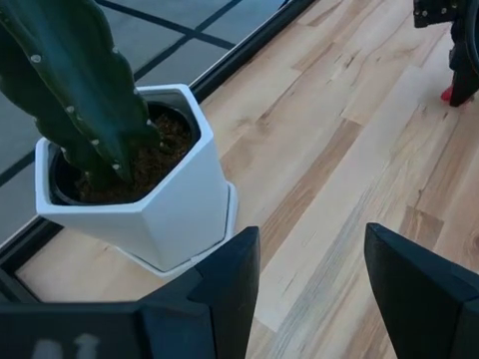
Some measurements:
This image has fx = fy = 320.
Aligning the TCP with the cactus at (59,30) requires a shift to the left.
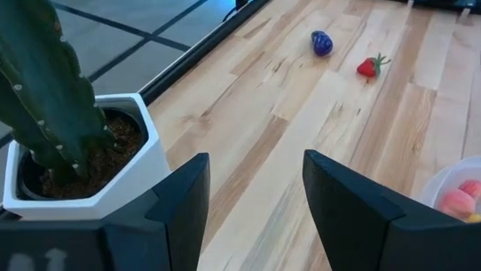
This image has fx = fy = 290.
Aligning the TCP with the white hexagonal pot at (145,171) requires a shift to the left.
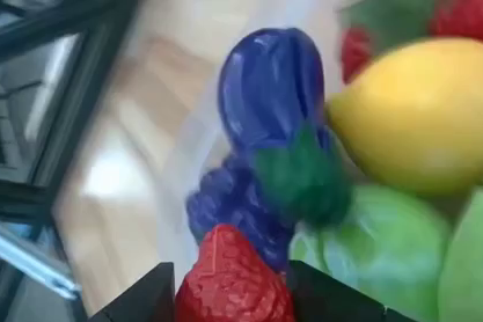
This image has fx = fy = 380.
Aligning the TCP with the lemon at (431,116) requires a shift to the right.
